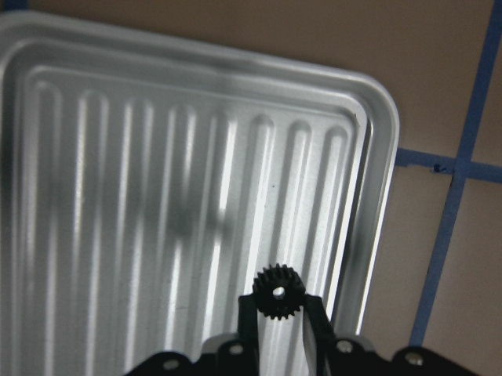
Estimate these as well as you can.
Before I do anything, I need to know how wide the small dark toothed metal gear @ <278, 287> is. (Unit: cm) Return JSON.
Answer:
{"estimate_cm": 2.2}
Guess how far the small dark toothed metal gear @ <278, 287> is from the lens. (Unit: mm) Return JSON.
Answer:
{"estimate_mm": 156}
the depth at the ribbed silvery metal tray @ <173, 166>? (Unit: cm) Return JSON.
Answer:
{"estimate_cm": 18.2}
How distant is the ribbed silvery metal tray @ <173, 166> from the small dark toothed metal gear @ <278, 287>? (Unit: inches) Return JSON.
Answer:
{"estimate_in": 3.1}
